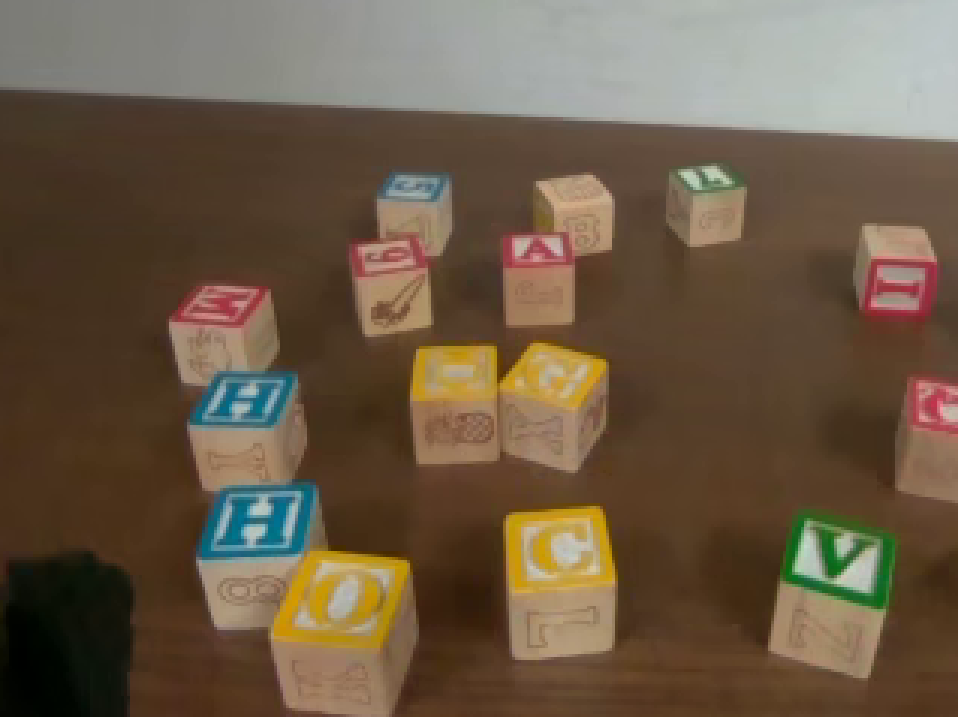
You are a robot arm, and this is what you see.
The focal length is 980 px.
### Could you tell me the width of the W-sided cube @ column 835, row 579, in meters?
About 0.029 meters, judging by the image.

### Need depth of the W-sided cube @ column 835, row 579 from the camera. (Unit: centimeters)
Around 27.6 centimeters.

